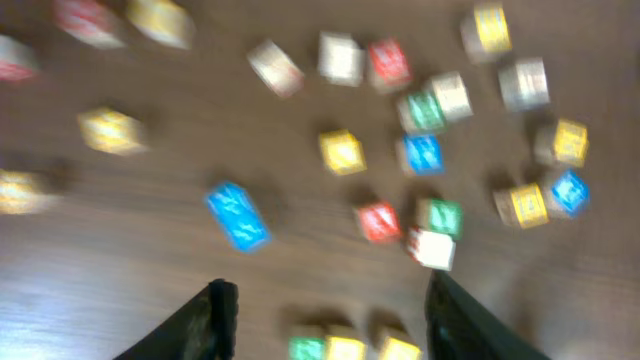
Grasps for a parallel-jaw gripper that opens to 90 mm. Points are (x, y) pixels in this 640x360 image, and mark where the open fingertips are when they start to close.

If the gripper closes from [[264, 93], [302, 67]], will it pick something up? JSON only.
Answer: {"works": true}

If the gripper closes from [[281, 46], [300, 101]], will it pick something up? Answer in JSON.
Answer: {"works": true}

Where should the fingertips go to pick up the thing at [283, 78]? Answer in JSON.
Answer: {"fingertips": [[262, 91], [296, 60]]}

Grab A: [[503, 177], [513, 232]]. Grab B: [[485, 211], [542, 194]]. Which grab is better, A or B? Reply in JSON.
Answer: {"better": "A", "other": "blocked"}

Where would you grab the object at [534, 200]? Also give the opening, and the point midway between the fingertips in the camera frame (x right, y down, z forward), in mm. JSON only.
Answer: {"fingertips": [[503, 172], [523, 234]], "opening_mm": 72, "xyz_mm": [212, 25, 354]}

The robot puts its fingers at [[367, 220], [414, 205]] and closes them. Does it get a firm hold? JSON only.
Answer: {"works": false, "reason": "finger_hits_object"}

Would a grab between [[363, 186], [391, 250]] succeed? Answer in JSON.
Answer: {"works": true}

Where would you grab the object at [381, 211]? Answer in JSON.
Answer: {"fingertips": [[351, 225], [398, 212]]}

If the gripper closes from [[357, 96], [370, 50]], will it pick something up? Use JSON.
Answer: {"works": false, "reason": "slips"}

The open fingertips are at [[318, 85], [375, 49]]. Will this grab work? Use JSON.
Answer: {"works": false, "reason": "blocked"}

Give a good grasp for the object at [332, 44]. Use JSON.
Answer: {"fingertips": [[312, 39], [351, 98]]}

